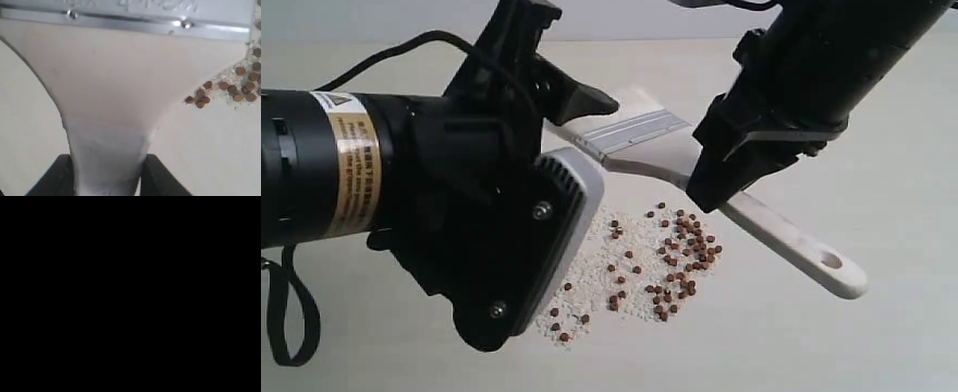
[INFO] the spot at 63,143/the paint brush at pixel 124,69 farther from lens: spot at 63,143
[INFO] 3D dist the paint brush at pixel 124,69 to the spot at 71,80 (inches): 0.7
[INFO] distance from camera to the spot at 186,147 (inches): 11.7
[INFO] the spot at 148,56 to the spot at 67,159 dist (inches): 1.8
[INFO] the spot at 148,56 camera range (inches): 3.6
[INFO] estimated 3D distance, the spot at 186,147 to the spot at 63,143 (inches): 5.3
